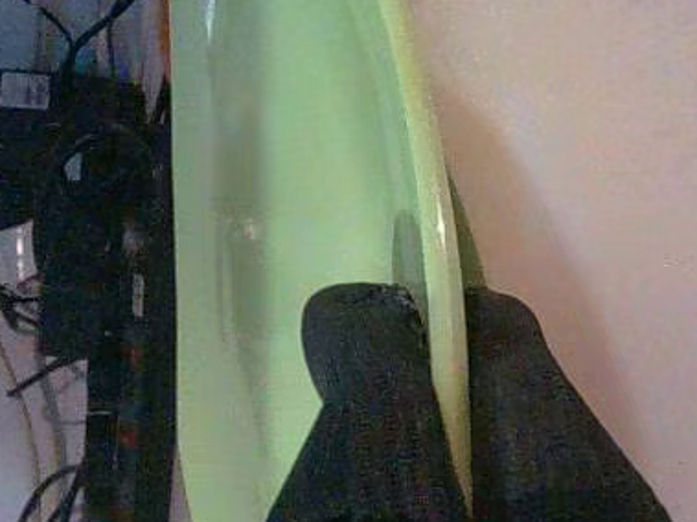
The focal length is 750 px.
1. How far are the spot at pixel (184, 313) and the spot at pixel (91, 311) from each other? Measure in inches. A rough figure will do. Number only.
6
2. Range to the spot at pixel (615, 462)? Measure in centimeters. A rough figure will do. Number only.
7
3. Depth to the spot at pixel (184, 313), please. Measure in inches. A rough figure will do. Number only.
11
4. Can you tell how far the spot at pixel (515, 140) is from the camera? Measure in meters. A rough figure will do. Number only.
0.12
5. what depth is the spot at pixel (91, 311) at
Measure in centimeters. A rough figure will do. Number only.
40
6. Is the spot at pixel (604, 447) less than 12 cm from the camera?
Yes.
